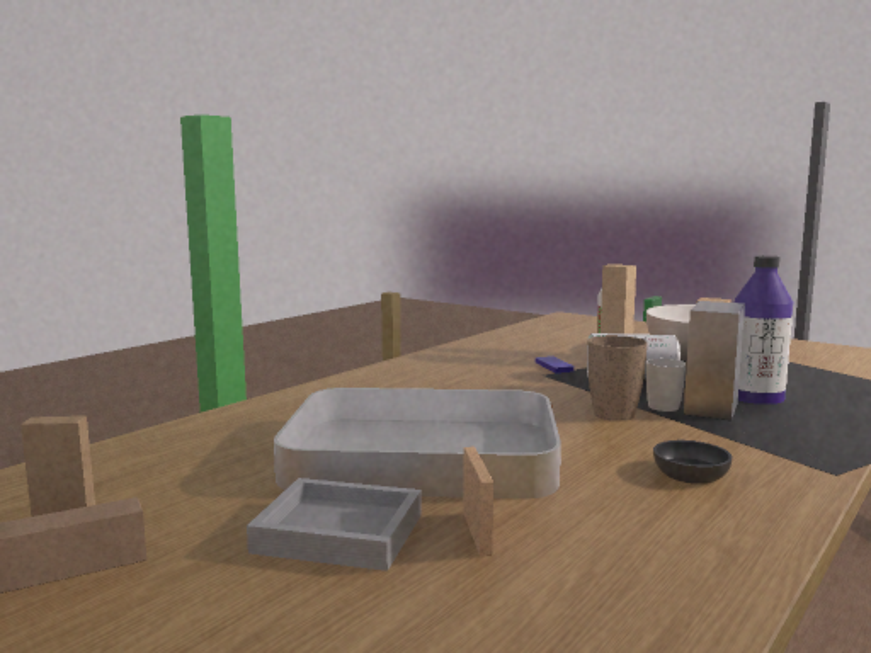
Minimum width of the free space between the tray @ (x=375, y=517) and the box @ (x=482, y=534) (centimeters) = 3.6 centimeters
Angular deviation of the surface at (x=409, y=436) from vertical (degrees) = 90°
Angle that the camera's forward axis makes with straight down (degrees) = 79°
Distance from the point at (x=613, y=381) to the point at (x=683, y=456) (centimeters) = 14.1 centimeters
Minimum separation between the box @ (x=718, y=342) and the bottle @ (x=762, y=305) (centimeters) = 1.6 centimeters
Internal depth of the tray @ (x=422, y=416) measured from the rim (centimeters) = 3.8 centimeters
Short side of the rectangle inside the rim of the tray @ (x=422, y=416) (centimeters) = 20.3 centimeters
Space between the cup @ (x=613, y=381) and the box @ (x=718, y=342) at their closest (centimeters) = 5.0 centimeters
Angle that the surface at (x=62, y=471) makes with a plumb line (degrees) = 0°
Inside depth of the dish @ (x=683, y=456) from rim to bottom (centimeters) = 1.6 centimeters
